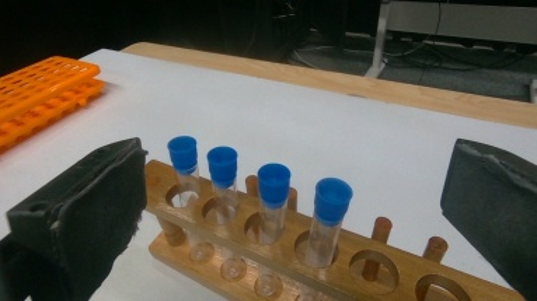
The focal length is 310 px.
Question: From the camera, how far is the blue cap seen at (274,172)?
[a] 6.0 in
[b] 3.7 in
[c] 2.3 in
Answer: [a] 6.0 in

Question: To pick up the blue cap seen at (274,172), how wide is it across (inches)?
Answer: 0.6 in.

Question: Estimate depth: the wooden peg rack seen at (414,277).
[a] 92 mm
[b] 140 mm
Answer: [b] 140 mm

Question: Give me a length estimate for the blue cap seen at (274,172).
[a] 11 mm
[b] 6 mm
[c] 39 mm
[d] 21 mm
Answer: [d] 21 mm

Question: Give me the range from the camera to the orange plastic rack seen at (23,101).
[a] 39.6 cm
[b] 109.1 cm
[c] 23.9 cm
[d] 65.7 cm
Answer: [a] 39.6 cm

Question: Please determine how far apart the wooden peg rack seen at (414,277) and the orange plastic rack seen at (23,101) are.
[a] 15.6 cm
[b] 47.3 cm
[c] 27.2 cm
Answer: [b] 47.3 cm

